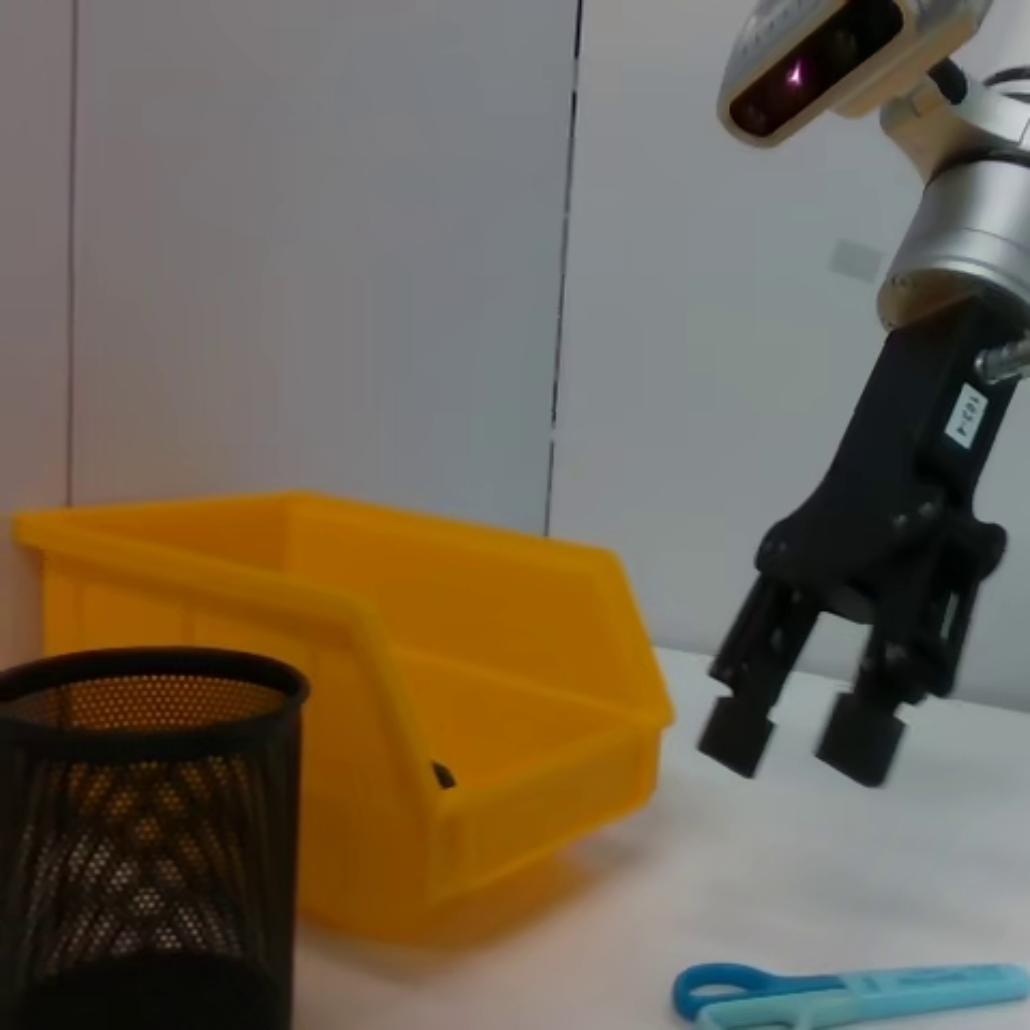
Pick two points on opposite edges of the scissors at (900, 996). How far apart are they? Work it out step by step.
True size ≈ 12.3 cm
Opposite edges: (672, 996), (1028, 996)
Size in the image = 1028 - 672 = 356 px
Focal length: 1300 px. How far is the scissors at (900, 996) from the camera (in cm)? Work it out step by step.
Distance = focal length × true size / size in the image = 1300 × 12.3 / 356 = 44.9 cm
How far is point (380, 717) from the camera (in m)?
0.413
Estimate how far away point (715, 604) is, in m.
0.867
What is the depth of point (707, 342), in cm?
84.7
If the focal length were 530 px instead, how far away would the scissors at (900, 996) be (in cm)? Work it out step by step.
Distance = focal length × true size / size in the image = 530 × 12.3 / 356 = 18.3 cm
